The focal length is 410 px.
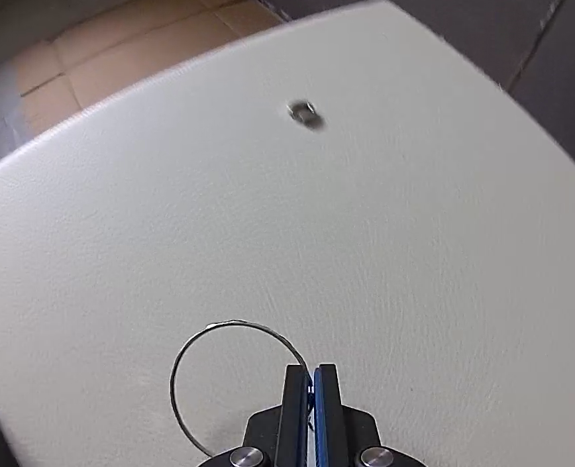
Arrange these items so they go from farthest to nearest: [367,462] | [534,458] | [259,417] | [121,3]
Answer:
[121,3] > [534,458] > [259,417] > [367,462]

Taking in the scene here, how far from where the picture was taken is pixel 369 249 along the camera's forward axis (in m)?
0.17

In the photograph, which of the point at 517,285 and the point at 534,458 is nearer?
the point at 534,458

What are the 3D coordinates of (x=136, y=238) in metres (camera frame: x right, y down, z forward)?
(-0.067, 0.001, 0.172)

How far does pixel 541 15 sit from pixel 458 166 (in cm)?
46.1

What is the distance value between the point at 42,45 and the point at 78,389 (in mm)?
1190

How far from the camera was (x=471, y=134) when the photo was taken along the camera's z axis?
0.21 m

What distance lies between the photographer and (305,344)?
0.15 m

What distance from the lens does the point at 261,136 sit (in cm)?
20.2

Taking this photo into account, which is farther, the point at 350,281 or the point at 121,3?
the point at 121,3

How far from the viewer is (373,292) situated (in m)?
0.17

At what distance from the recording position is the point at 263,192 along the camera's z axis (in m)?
0.19

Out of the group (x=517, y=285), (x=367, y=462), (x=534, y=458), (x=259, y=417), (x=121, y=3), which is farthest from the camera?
(x=121, y=3)

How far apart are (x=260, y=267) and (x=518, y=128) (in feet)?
0.59

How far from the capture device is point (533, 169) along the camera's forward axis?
20.3 cm

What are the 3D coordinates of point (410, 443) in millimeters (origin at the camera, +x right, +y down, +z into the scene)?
(47, 80, 137)

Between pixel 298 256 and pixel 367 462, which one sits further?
pixel 298 256

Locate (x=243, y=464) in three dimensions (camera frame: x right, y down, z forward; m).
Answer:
(-0.010, 0.047, 0.074)

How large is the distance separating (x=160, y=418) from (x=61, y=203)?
113 mm

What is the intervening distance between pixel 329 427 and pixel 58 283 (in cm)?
13.5

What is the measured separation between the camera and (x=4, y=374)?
0.453 feet

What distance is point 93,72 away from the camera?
87.3 cm

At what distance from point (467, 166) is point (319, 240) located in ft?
0.31
